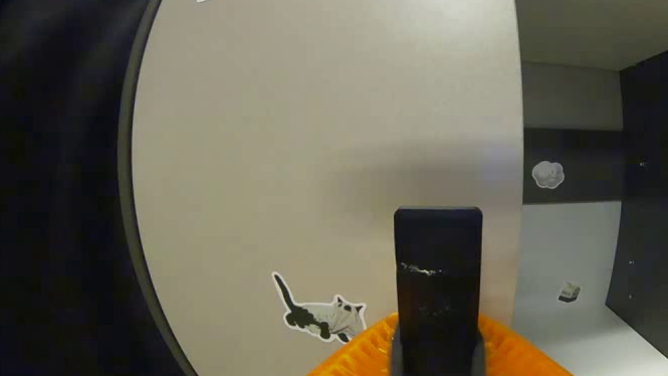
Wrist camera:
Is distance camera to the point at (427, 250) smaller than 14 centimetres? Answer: yes
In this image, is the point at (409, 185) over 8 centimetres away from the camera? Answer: yes
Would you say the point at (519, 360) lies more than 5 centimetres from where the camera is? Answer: yes
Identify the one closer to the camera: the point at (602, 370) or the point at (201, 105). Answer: the point at (201, 105)
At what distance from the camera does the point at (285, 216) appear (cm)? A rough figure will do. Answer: 16 centimetres
